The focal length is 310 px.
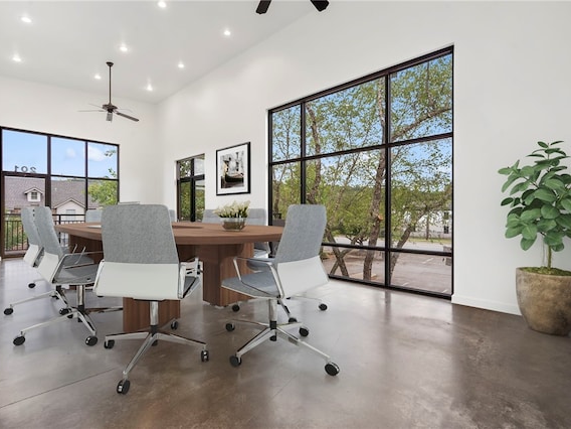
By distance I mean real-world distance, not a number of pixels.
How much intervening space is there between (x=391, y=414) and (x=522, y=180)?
257 centimetres

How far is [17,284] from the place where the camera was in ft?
13.4

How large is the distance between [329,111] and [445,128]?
1.74m

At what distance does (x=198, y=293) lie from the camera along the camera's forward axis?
12.0ft

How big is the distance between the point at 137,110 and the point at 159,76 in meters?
2.00

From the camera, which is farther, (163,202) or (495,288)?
(163,202)

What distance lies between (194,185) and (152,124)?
8.45 feet

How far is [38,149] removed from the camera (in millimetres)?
6946

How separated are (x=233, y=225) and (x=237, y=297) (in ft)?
3.51

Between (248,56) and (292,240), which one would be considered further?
(248,56)

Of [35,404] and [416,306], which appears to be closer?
[35,404]

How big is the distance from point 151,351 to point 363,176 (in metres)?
3.34

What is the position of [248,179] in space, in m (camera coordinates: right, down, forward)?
(-0.69, -0.64, 5.73)

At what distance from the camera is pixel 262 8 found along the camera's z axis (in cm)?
329

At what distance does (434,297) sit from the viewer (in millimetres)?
3492

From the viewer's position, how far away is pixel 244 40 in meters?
5.39

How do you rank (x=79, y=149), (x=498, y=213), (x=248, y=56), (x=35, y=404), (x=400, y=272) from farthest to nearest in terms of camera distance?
(x=79, y=149) → (x=248, y=56) → (x=400, y=272) → (x=498, y=213) → (x=35, y=404)

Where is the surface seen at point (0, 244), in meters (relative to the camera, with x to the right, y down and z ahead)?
(-6.00, 0.62, 6.43)

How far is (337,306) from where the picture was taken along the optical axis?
10.4 feet

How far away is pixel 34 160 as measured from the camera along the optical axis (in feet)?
22.7

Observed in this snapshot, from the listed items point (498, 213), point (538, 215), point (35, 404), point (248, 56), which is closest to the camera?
point (35, 404)

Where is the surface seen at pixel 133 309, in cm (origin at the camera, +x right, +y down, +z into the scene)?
(-122, 76, 245)

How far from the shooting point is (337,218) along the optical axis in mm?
4641
